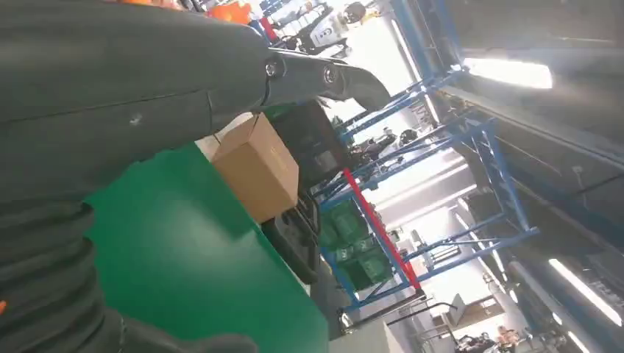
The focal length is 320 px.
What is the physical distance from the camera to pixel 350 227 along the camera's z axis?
2.645 m

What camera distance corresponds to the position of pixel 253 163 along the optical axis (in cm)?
72.3

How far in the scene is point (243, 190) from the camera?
29.60 inches

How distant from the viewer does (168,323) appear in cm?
39.9

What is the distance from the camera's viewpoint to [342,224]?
2.636 metres

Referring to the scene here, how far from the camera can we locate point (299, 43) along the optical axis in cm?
241.9
